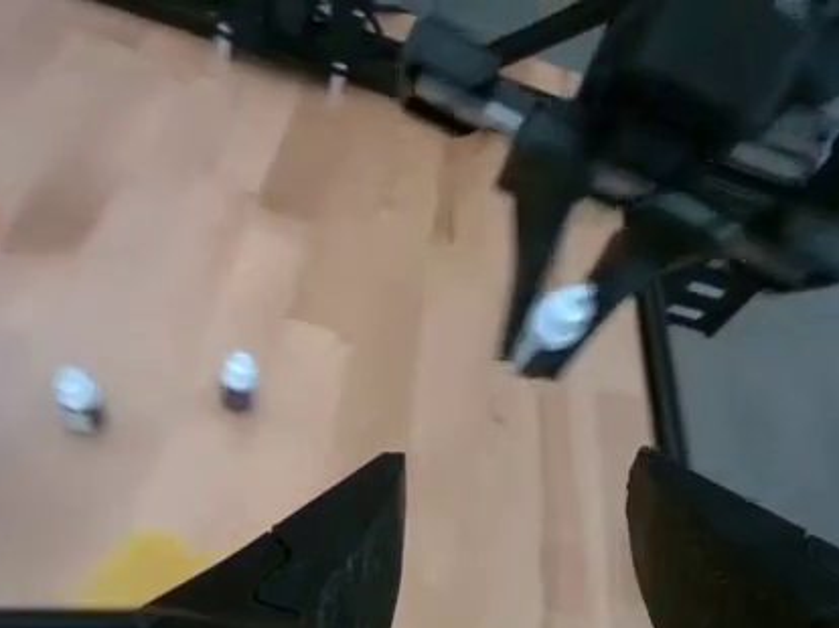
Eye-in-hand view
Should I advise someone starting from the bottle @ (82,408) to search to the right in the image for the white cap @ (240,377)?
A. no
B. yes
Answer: B
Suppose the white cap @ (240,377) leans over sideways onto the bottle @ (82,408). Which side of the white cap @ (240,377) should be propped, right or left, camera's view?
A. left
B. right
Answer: A
